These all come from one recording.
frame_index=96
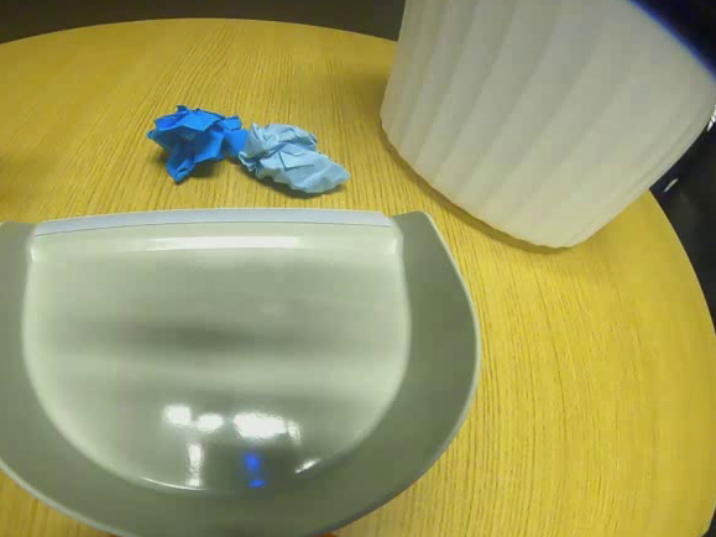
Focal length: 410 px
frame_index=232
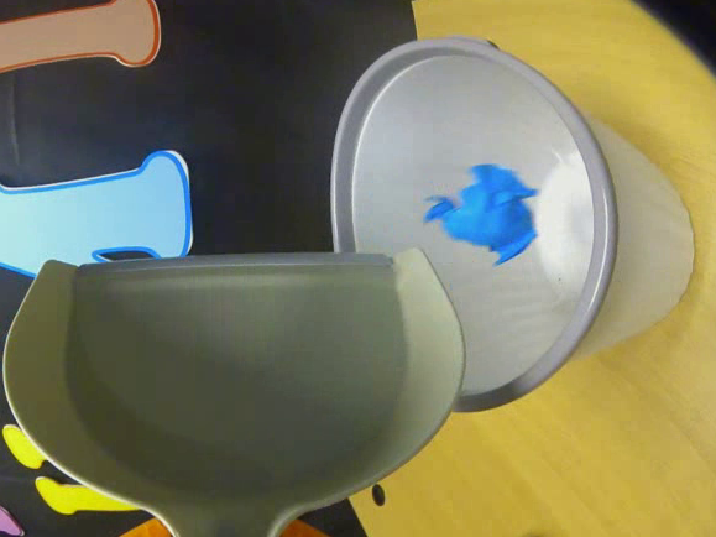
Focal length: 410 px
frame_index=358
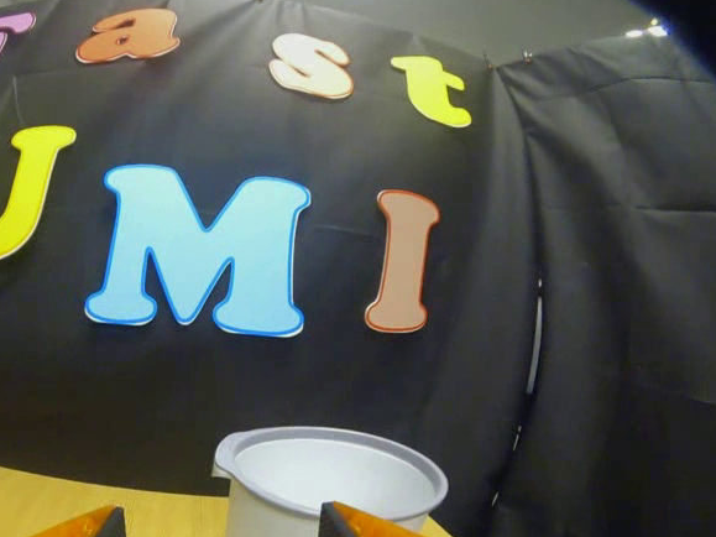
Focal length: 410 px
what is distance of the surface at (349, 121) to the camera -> Around 0.792m
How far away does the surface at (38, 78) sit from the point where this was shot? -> Around 0.520m
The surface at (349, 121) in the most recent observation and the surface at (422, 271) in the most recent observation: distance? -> Around 0.374m
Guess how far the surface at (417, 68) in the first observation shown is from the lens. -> Around 0.196m
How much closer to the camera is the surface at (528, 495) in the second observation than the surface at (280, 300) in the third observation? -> 0.272m
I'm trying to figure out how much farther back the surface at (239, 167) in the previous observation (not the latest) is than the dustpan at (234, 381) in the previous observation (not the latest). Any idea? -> Around 0.334m
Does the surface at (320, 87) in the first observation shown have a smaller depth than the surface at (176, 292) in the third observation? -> Yes
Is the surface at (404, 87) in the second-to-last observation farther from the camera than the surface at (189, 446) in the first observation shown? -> Yes
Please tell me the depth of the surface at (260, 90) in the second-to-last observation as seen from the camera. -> Around 0.450m
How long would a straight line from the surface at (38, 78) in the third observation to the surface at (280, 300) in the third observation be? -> Around 0.708m
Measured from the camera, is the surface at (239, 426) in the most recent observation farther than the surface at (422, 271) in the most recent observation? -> No
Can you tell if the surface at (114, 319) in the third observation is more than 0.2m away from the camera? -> Yes
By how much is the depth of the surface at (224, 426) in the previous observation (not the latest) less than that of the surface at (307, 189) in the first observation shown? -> 0.073m
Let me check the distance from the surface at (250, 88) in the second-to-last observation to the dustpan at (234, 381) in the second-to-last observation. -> Around 0.441m
